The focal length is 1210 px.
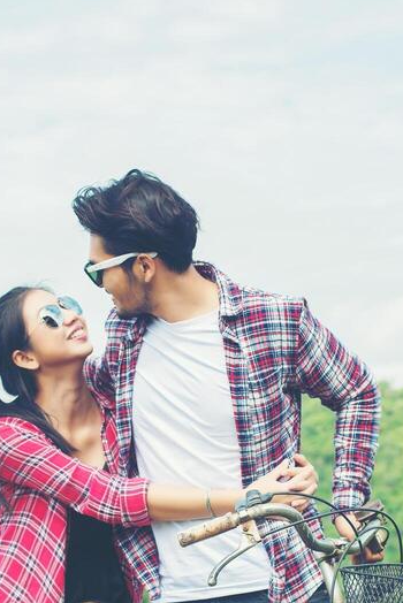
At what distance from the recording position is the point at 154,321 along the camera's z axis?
3306 millimetres

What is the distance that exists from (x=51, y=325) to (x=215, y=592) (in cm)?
86

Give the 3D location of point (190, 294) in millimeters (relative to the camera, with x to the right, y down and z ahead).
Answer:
(-30, -20, 3271)

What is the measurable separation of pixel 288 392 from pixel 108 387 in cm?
52

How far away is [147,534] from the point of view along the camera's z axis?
3231 mm

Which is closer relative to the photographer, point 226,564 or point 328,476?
point 226,564

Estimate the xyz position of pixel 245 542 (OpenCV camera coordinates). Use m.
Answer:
(0.11, 0.59, 2.94)

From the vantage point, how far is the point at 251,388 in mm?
3164

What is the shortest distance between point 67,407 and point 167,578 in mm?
581

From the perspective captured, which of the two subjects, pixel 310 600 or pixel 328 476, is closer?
pixel 310 600

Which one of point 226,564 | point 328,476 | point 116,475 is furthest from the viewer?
point 328,476

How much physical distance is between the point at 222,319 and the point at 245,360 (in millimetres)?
127

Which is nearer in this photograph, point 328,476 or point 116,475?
point 116,475

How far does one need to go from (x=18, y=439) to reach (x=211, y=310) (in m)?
0.62

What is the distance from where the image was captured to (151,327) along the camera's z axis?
3.30m

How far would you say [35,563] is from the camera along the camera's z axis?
3207 mm

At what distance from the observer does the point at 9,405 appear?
338 centimetres

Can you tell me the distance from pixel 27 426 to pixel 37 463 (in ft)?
0.51

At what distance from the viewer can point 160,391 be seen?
10.6 ft

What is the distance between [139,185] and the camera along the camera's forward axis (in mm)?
3244

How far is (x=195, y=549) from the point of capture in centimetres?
311

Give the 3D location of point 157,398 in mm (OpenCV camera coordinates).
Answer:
(-119, 261, 3225)

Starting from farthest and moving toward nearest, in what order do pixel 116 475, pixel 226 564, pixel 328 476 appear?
pixel 328 476 > pixel 116 475 > pixel 226 564
